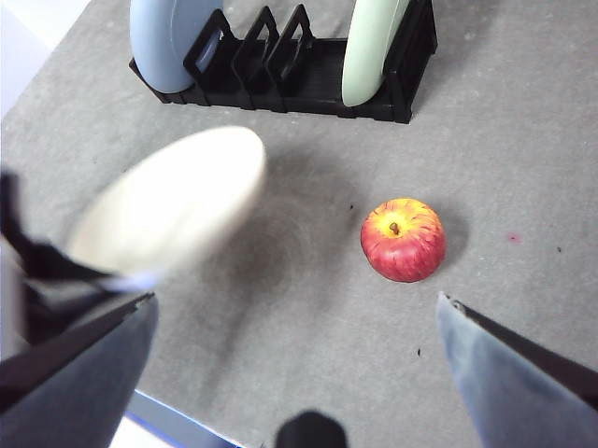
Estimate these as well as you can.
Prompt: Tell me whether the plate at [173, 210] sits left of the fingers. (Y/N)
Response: Y

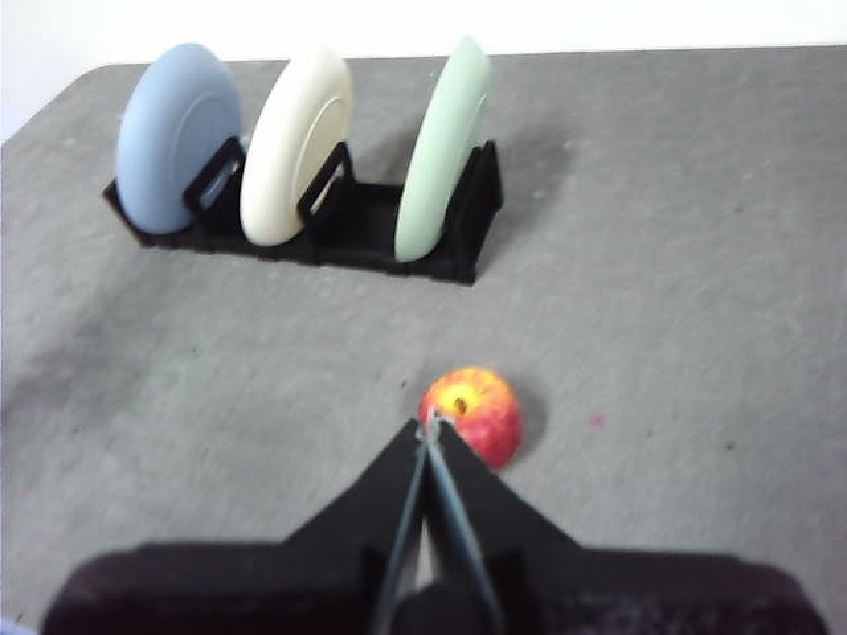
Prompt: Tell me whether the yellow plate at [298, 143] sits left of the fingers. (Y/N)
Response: Y

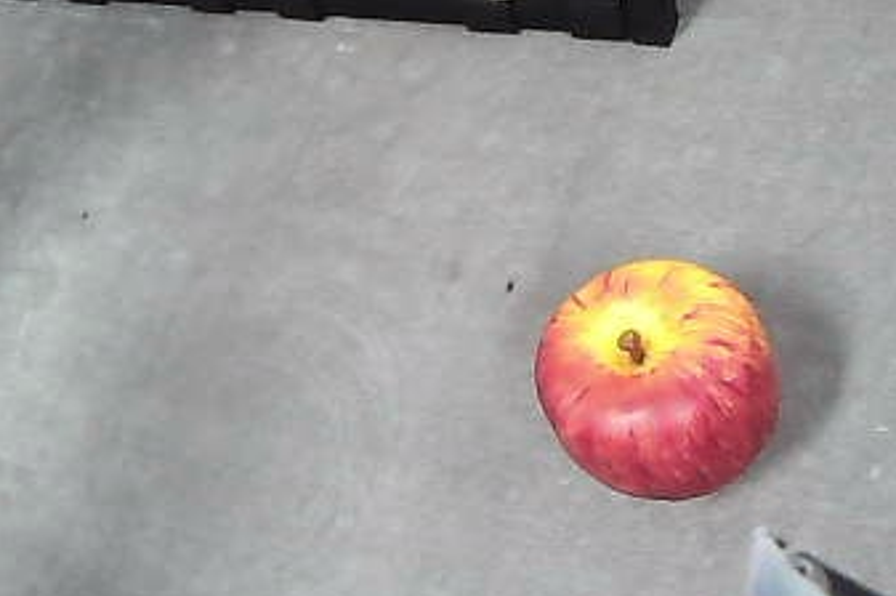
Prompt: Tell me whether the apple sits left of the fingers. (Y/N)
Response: N

